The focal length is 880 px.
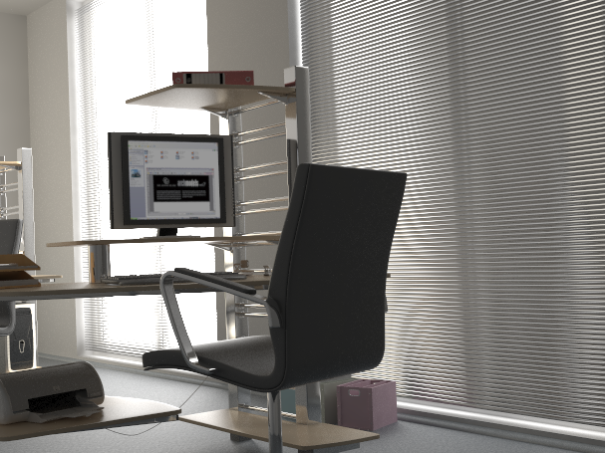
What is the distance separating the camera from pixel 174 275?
246cm

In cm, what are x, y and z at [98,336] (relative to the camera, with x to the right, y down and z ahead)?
(-160, 86, 684)

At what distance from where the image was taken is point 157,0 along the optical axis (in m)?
6.12

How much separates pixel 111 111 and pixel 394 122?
296cm

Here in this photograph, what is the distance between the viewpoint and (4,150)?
7.50m

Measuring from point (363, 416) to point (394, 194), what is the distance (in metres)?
1.74

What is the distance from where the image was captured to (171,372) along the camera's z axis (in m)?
5.89

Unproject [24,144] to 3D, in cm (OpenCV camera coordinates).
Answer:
(-243, -71, 762)

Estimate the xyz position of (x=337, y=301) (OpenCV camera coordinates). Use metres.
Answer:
(0.10, 0.21, 2.46)

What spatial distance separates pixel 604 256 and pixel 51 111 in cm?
513

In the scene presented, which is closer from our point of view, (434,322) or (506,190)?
(506,190)

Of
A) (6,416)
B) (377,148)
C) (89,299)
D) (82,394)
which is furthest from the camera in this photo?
(89,299)

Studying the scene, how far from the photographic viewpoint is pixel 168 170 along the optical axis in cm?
346

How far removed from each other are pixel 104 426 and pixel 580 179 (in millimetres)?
2089

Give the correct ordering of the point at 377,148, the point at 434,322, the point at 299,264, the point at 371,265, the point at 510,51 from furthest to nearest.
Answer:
the point at 377,148
the point at 434,322
the point at 510,51
the point at 371,265
the point at 299,264

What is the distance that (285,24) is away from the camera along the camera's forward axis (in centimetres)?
493

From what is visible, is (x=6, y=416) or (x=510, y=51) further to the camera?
(x=510, y=51)

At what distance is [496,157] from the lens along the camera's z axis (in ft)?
12.9

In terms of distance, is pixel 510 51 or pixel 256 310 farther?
pixel 256 310

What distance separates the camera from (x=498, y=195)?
3.92 meters

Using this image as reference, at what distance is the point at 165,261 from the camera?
6286mm

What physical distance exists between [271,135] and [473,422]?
1552mm

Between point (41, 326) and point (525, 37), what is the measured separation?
5.18m
